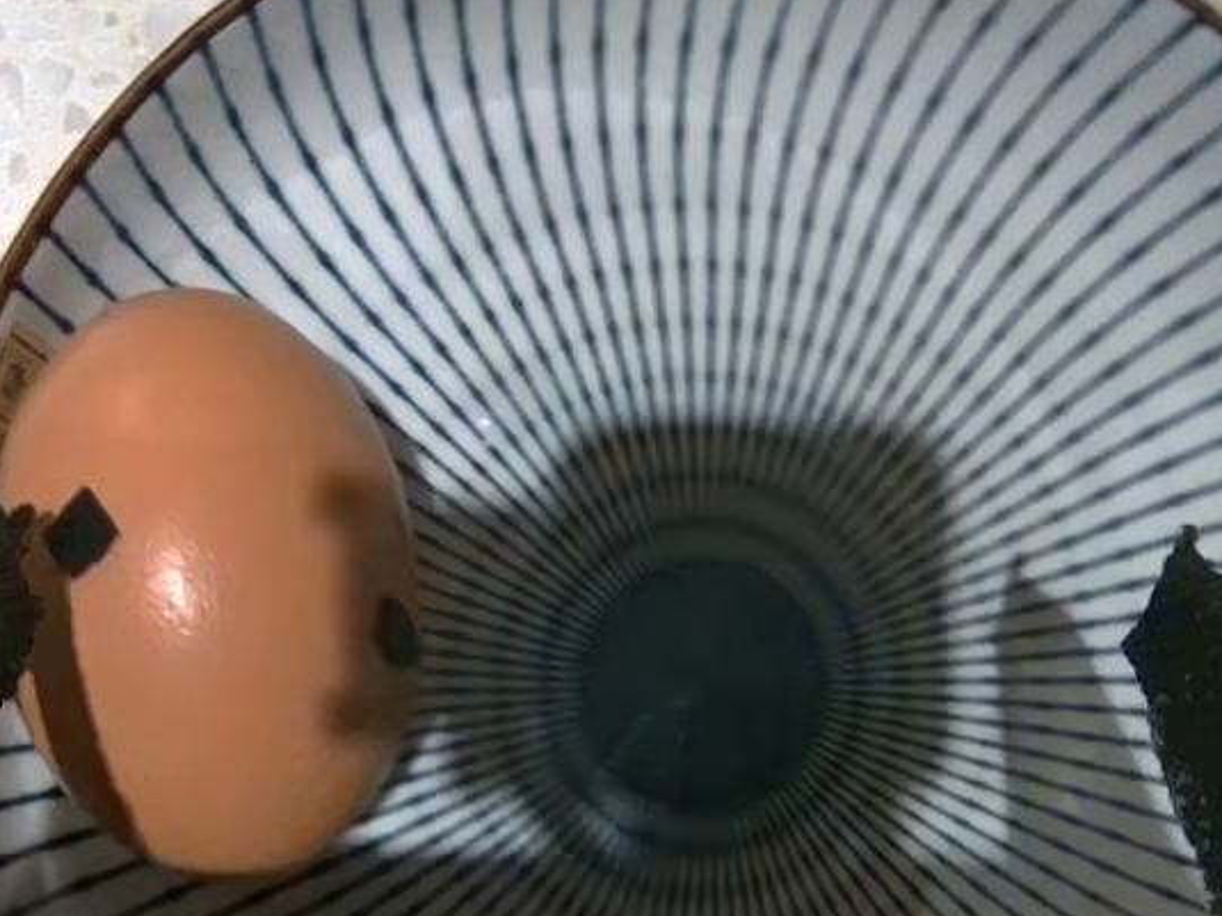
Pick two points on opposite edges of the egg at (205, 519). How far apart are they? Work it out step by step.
Physical span ≈ 5.7 cm
Edges: (180, 291), (246, 874)
Span in pixels = √((246 − 180)² + (874 − 291)²) = 587 px
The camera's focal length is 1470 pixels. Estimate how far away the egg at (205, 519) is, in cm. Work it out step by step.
Distance = focal length × physical span ÷ span in pixels = 1470 × 5.7 ÷ 587 = 14.3 cm
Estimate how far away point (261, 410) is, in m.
0.136
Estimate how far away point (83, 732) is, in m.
0.138
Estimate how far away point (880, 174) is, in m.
0.170
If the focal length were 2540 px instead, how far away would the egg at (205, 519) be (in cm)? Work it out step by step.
Distance = focal length × physical span ÷ span in pixels = 2540 × 5.7 ÷ 587 = 24.7 cm
